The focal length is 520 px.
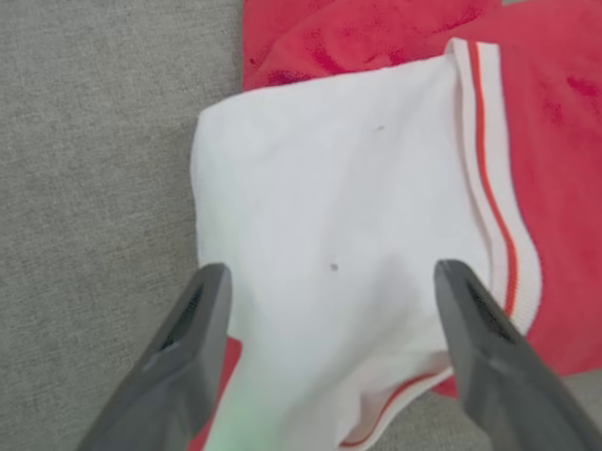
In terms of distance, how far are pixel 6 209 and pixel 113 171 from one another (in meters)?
0.039

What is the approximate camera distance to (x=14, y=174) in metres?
0.197

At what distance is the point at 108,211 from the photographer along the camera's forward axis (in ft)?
0.644

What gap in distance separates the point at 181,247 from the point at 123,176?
3.7 cm

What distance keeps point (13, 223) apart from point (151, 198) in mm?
48

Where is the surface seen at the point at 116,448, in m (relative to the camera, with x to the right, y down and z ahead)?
(-0.023, 0.028, 0.067)

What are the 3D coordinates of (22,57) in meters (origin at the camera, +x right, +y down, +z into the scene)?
(-0.114, -0.069, 0.214)

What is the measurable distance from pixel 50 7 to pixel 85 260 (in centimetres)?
11.6

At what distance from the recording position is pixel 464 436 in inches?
7.41

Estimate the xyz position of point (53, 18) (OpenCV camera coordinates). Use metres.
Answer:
(-0.106, -0.089, 0.222)

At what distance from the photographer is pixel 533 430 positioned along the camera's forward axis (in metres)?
0.066

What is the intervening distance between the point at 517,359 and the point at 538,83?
12.9 cm

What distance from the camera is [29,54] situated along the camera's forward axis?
215 mm

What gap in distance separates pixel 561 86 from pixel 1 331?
208 millimetres

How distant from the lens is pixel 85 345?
0.586ft

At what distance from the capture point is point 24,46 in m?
0.216

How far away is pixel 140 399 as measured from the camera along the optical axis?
74 mm

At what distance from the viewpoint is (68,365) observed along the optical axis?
6.93 inches
